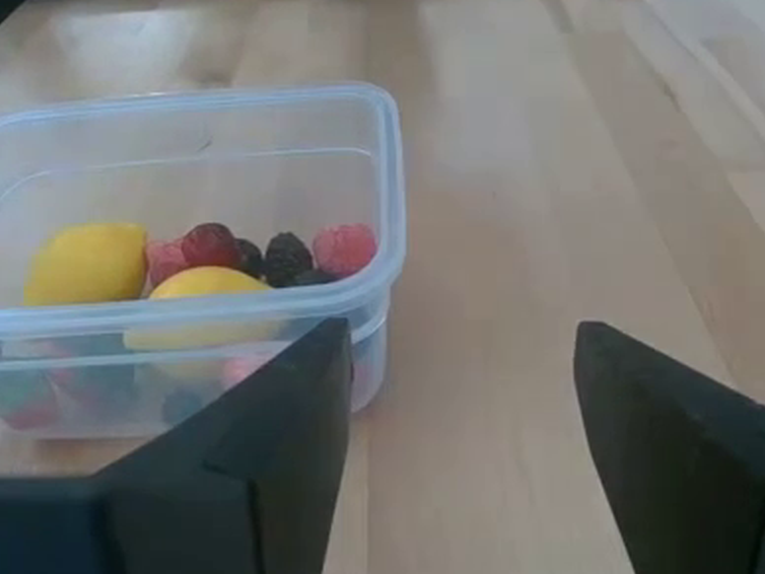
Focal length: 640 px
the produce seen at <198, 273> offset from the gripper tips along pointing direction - 0.12m
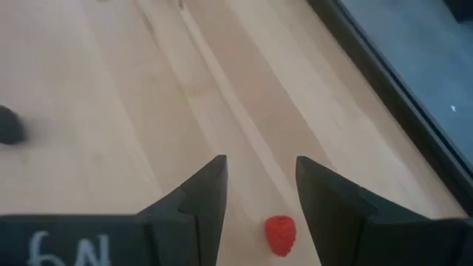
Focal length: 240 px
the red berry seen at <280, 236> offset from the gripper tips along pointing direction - 0.03m
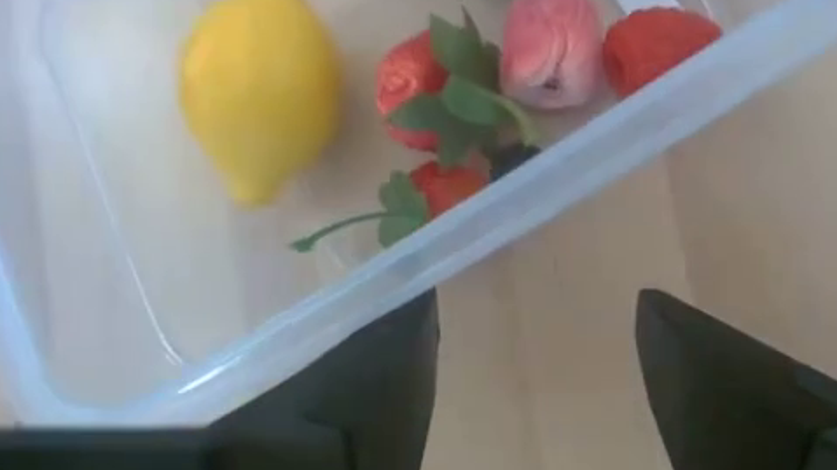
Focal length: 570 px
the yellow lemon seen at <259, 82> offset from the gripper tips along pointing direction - 0.04m
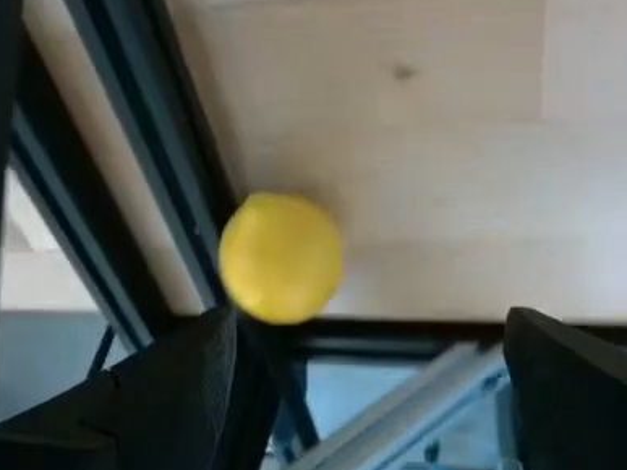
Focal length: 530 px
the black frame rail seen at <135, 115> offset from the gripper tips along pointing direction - 0.08m
